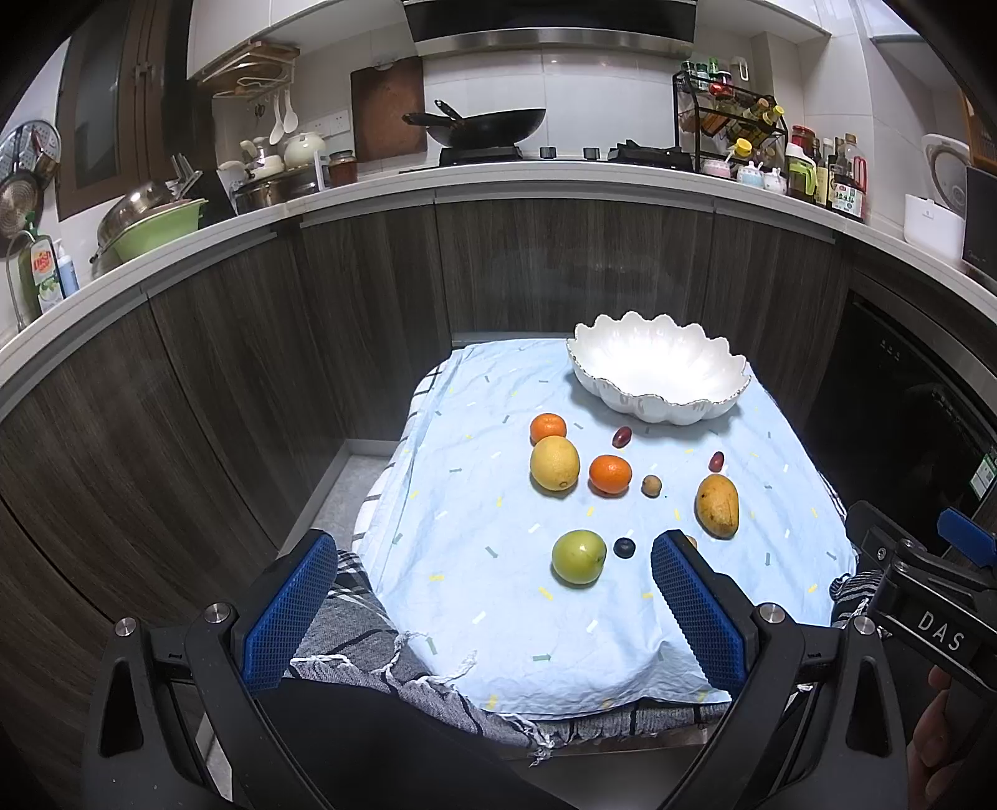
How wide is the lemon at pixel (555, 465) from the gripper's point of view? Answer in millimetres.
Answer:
52 mm
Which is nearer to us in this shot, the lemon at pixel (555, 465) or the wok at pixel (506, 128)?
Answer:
the lemon
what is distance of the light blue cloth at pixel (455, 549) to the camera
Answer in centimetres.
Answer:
35.5 cm
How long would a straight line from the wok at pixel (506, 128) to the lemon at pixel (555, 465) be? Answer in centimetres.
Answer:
86.1 cm
